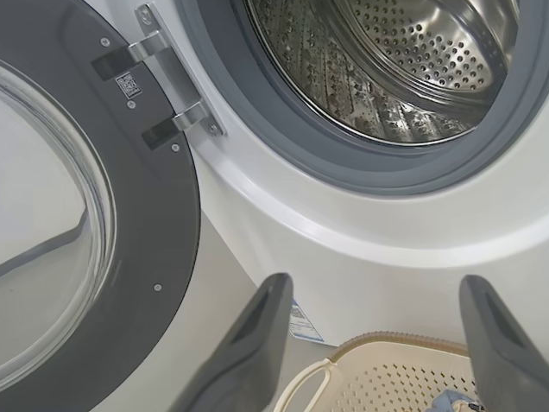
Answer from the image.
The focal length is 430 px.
<question>Find the depth of the spot at (374,290). Measure in centimeters. Number only.</question>
<answer>47.6</answer>
<question>Depth to the spot at (251,231), please. Measure in centimeters. Number only.</question>
<answer>55.1</answer>
<question>is the spot at (463,370) closer than 94 cm to the camera</question>
<answer>yep</answer>
<question>Seen from the camera, which is farther off, the spot at (123,129) or the spot at (459,212)?</question>
<answer>spot at (123,129)</answer>
<question>Which one is closer up, the spot at (476,225) or the spot at (140,232)?</question>
<answer>spot at (476,225)</answer>
<question>What's the 3D distance the spot at (459,212) to the spot at (251,231)? Measure in centimeters. Number only.</question>
<answer>27.4</answer>
